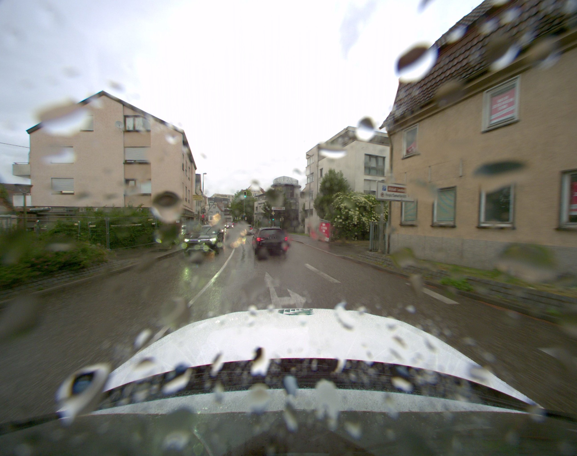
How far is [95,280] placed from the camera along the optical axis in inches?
260

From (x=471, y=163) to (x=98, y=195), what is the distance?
25825 mm

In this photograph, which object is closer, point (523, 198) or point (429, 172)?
point (523, 198)

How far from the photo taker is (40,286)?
5.31 meters

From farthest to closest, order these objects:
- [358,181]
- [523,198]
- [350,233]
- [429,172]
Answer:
[358,181] → [350,233] → [429,172] → [523,198]

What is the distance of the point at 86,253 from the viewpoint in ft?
22.6

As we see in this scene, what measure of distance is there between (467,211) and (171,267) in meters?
11.4

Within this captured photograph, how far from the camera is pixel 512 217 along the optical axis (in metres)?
6.58

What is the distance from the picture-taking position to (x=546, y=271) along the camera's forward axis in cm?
589

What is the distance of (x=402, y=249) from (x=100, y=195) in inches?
939

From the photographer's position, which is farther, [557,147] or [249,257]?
[249,257]

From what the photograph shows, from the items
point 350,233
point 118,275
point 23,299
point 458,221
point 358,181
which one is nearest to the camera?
point 23,299

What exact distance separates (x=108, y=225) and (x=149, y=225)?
2234 mm

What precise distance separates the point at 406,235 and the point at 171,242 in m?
16.4

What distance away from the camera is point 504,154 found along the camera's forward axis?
677 cm

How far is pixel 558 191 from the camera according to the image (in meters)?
5.66

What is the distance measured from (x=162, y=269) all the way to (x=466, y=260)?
11196mm

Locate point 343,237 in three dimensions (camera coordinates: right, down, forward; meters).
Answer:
(4.93, 1.05, 20.95)

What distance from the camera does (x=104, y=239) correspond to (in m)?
13.5

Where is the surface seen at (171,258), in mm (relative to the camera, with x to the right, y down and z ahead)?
(-6209, 1600, 11090)

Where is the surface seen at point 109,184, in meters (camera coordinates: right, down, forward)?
(-15.89, -3.62, 18.77)

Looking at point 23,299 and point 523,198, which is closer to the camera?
point 23,299

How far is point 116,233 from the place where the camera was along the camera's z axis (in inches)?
541
